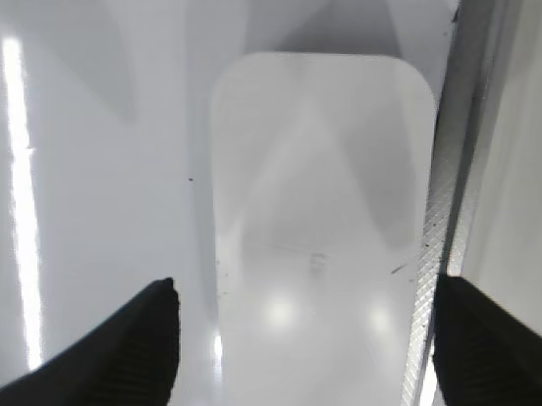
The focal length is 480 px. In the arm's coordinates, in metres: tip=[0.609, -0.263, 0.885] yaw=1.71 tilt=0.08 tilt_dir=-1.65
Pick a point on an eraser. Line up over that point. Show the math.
Eraser: at (322, 235)
Going straight down, the gripper lands at: (307, 267)
Gap right in the picture ≈ 0.004 m
Gap up in the picture ≈ 0.011 m
Picture right, in the arm's axes = (cos(yaw), sin(yaw)) = (cos(1.71), sin(1.71)) = (-0.139, 0.990)
Picture up, in the arm's axes = (-sin(yaw), cos(yaw)) = (-0.990, -0.139)
Move = gap right * picture right + gap up * picture up = 0.004 * (-0.139, 0.990) + 0.011 * (-0.990, -0.139) = (-0.011, 0.002) m
Target = tip + move = (0.609, -0.263) + (-0.011, 0.002) = (0.598, -0.261) m
Length of the move = sqrt((-0.011)^2 + 0.002^2) = 0.011 m
Lined up before moving (within 0.02 m)? 0.011 < 0.02, so yes
